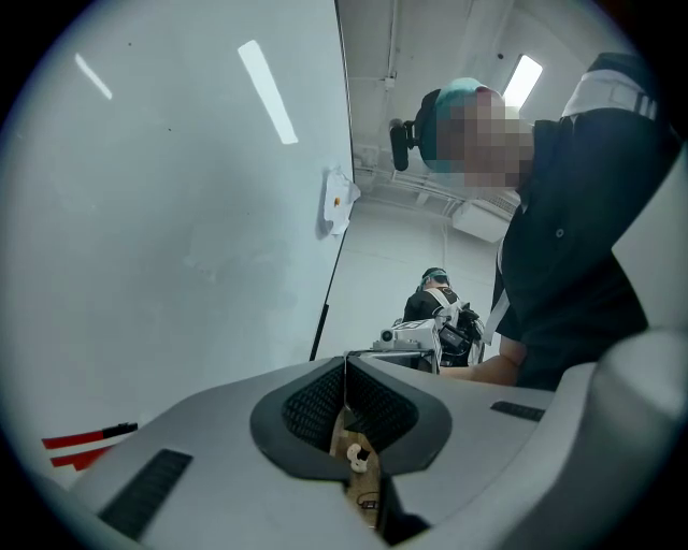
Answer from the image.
**Let me check the distance from the spot at 356,251 to the spot at 390,283. [centimeters]**
66 cm

**The spot at 432,366 from the spot at 275,316, distance in centimeters?**
28 cm

**Checking: how far is the spot at 304,359 from my camera right now in centimeters?**
53 cm

**Depth check: which is nearer the camera, the spot at 432,366 or the spot at 493,261?**
the spot at 432,366

**What is the distance between the camera and the spot at 405,223 in centimeters?**
237 cm

**What's farther from the viewpoint: the spot at 275,316 or the spot at 390,283?**
the spot at 390,283

**the depth at the spot at 356,251 in centimeters?**
232 cm

**I need the actual distance from the spot at 304,359 to the spot at 405,223, not the on-screen one. [centimeters]**
242 cm

